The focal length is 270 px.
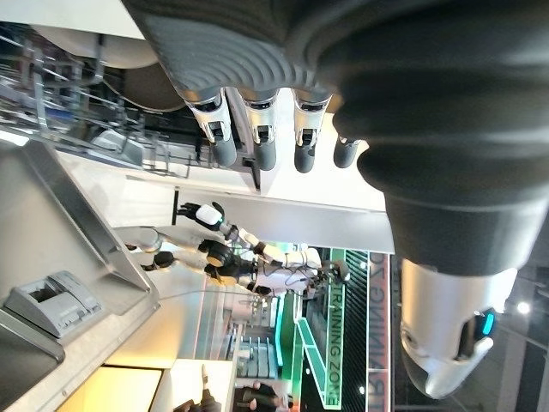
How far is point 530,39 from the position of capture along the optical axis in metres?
0.047

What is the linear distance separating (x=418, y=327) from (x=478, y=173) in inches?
3.23

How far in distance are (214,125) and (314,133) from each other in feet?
0.219

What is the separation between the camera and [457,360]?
123mm

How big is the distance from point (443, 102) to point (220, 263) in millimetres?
1238

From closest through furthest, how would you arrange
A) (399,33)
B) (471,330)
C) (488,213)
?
1. (399,33)
2. (488,213)
3. (471,330)

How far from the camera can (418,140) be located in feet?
0.222

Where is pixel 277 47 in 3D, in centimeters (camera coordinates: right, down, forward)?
(-0.1, -4.9, 7.6)

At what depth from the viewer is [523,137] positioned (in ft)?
0.197

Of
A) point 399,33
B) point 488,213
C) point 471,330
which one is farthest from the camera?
point 471,330

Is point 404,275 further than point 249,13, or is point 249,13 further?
point 404,275

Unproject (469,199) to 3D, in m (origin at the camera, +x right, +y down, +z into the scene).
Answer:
(0.050, -0.006, 0.072)

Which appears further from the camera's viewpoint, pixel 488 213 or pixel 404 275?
pixel 404 275

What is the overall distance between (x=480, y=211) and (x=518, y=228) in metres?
0.015

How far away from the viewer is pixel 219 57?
8.7 centimetres

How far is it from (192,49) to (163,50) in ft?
0.036

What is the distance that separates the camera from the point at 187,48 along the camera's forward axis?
3.35 inches

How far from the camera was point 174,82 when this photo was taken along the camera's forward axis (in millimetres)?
109

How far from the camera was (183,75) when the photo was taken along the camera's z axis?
0.329 ft

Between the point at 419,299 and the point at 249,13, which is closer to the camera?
the point at 249,13

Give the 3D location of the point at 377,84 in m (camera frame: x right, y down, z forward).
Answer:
(0.023, -0.033, 0.065)

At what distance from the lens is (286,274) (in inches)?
54.30

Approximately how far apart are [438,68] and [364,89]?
0.055 ft
